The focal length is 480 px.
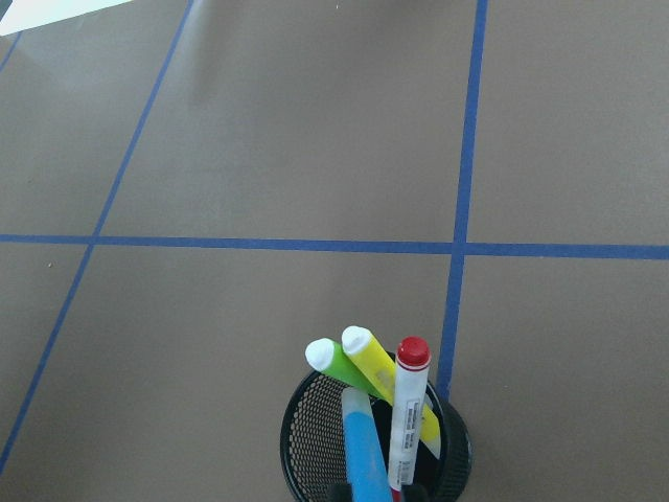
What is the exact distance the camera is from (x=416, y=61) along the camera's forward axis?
0.484 m

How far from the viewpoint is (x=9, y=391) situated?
0.512m

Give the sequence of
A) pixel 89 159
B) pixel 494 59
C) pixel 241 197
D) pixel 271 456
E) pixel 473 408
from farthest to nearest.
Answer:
pixel 89 159 > pixel 241 197 > pixel 494 59 > pixel 271 456 > pixel 473 408

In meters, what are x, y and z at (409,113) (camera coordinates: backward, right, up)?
(-0.461, 0.071, 0.130)

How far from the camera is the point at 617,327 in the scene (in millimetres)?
322

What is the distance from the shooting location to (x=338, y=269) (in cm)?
42.1

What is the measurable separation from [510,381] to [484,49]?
30.8cm

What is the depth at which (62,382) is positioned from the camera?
0.488m

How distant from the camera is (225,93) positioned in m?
0.578

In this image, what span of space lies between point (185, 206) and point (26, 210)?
0.269m

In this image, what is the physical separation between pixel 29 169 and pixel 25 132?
8.6 centimetres

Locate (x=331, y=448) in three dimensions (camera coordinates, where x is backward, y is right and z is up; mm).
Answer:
(-315, -2, -130)

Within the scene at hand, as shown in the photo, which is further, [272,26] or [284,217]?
[272,26]

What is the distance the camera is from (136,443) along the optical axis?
42.5 cm

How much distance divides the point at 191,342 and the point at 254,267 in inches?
3.55

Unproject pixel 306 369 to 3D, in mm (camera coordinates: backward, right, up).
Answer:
(-394, -23, -98)

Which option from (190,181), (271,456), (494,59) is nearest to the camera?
(271,456)

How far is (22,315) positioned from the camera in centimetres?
55.5

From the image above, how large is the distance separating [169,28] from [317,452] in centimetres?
62.7

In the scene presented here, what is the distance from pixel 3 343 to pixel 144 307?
202 millimetres

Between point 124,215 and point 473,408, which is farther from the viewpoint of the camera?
point 124,215

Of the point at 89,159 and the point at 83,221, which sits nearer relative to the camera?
the point at 83,221

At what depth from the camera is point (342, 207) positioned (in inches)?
17.53
